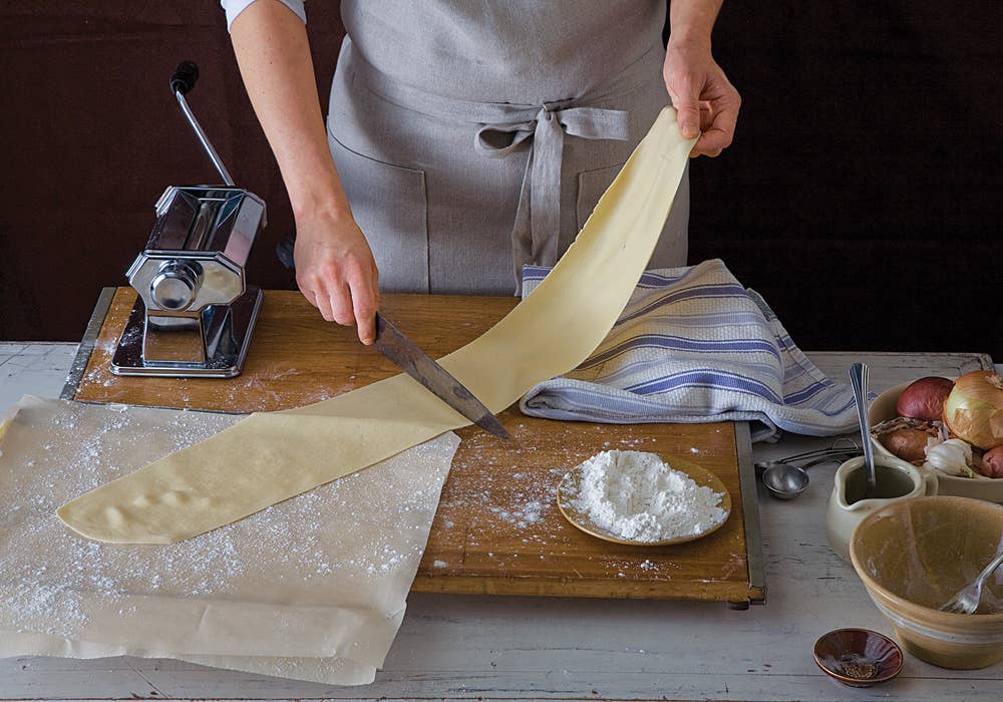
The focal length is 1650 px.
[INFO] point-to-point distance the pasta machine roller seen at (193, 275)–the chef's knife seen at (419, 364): 0.2 m
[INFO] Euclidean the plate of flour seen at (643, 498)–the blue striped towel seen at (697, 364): 0.2 m
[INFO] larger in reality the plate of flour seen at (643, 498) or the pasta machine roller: the pasta machine roller
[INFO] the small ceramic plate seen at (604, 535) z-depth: 1.3 m
